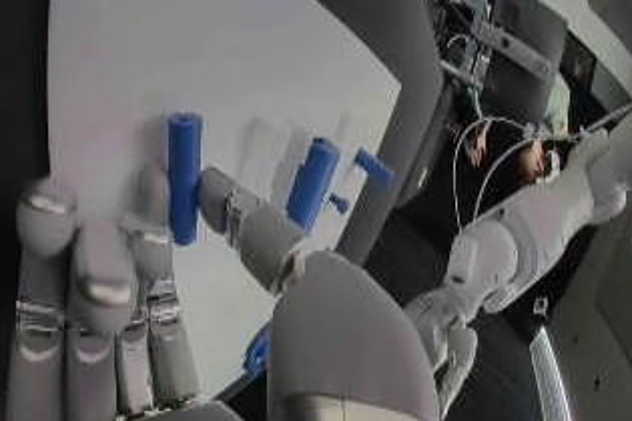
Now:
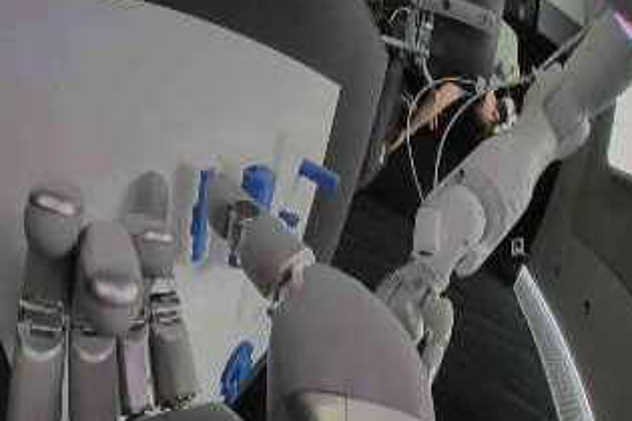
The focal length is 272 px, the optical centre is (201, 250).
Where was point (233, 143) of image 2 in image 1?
[305, 107]
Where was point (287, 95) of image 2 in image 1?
[355, 79]
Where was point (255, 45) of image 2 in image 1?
[336, 21]
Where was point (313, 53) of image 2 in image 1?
[382, 47]
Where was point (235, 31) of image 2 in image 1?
[321, 2]
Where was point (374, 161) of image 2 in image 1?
[414, 183]
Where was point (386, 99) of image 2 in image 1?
[435, 122]
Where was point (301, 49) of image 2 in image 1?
[372, 39]
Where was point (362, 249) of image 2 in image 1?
[390, 268]
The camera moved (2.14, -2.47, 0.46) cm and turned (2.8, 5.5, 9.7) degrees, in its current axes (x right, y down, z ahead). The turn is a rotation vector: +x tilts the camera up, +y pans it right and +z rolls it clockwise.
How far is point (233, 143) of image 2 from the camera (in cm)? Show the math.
Same point in image 1: (305, 107)
Lens distortion: too large to triangulate
Depth: about 18.4 cm
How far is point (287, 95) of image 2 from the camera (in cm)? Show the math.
Same point in image 1: (355, 79)
Lens distortion: too large to triangulate
Depth: about 21.6 cm
